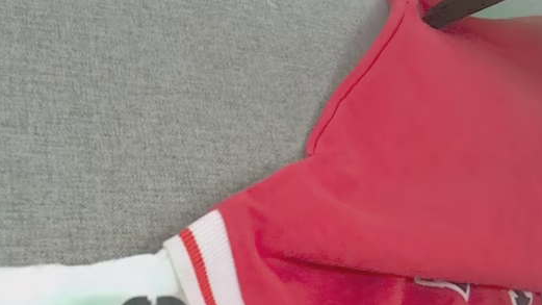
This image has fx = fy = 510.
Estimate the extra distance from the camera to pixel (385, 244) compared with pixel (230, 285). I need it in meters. ~0.029 m.
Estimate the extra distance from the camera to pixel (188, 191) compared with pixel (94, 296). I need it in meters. ~0.040 m.
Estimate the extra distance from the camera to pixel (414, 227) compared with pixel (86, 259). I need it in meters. ~0.045 m.
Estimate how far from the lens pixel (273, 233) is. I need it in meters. ~0.148 m.
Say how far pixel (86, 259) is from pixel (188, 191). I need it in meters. ~0.040 m.
